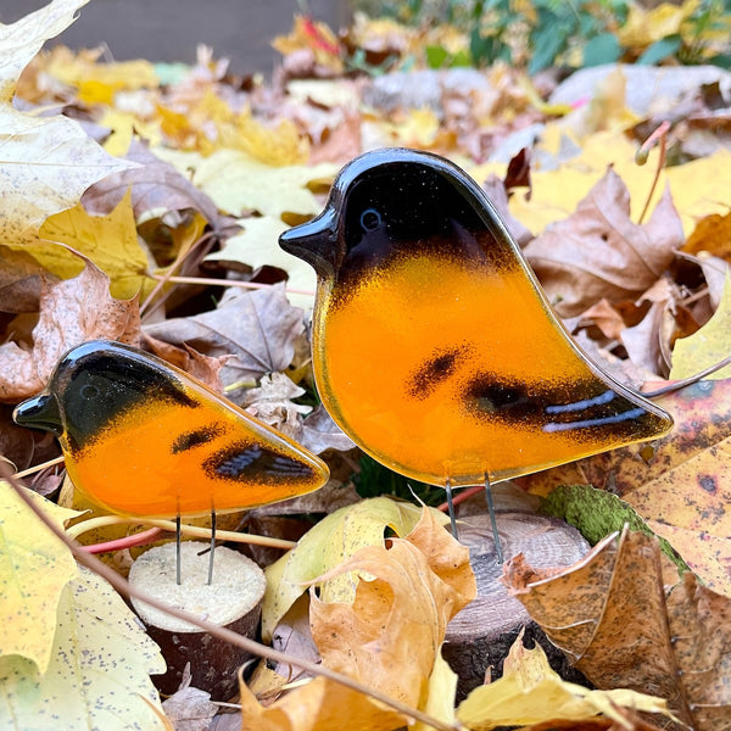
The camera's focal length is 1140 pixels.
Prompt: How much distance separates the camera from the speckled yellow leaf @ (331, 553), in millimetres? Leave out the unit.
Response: 305

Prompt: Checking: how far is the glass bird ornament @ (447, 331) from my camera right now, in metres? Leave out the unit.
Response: 0.291

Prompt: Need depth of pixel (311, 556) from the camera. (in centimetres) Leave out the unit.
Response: 31.5

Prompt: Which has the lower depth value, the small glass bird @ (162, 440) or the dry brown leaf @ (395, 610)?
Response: dry brown leaf

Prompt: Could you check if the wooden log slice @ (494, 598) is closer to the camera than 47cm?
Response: Yep

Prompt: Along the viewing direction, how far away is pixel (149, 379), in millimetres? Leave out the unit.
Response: 284

